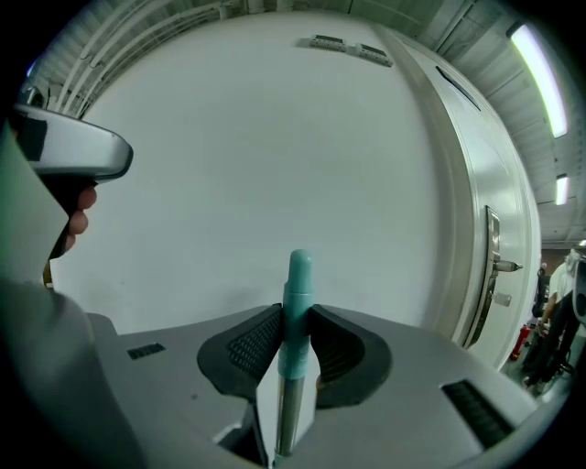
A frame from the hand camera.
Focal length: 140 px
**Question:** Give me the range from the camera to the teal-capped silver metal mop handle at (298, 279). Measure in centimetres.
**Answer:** 9.7 cm

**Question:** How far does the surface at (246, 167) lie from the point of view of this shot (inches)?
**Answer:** 5.6 in

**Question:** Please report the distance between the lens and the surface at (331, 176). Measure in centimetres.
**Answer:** 14.5 cm

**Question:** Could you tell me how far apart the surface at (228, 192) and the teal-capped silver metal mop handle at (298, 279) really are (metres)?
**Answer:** 0.115 m

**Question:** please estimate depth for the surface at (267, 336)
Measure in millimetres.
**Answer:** 79 mm

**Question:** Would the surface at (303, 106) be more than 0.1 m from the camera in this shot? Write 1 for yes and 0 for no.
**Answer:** 1

